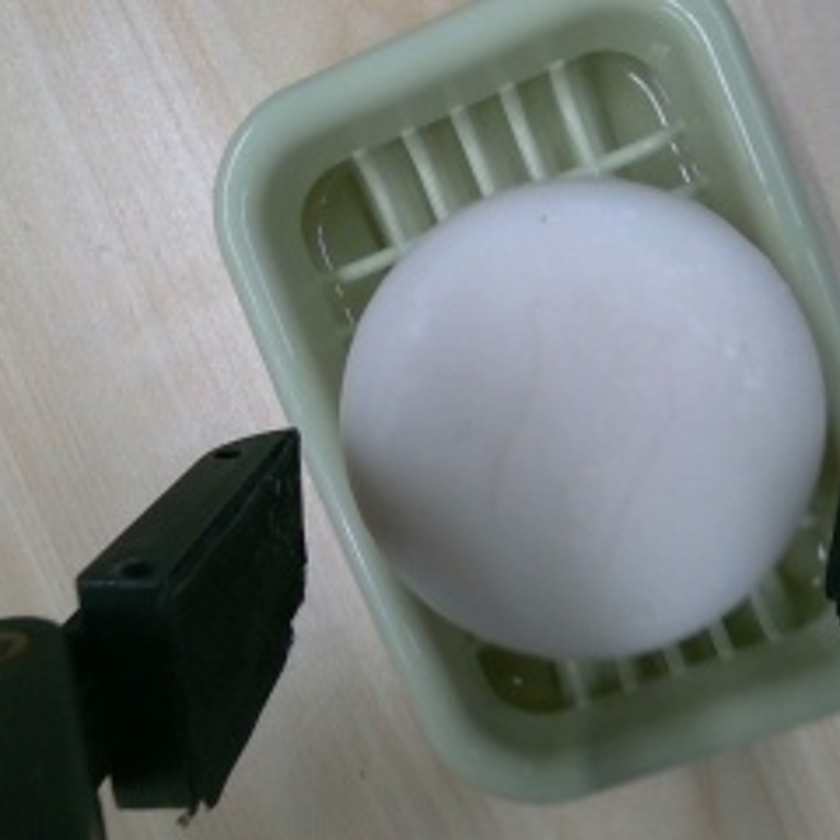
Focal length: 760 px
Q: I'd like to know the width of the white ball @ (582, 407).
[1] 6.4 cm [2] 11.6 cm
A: [1] 6.4 cm
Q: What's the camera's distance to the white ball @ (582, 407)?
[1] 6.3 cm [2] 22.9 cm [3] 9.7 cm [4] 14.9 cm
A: [3] 9.7 cm
